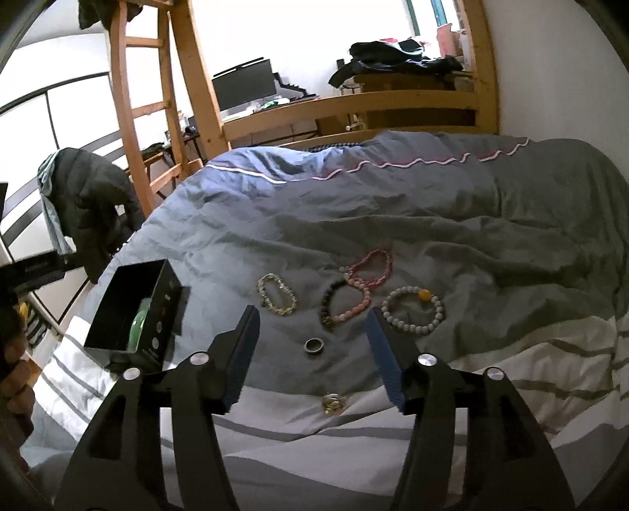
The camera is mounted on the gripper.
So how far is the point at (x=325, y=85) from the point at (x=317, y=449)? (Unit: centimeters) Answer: 215.3 centimetres
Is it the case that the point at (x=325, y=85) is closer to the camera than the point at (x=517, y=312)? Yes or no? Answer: no
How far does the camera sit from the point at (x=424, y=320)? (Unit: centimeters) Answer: 24.3 centimetres
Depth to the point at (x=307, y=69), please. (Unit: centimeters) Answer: 158.1 centimetres
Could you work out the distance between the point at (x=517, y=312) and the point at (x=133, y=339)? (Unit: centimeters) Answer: 45.0 centimetres
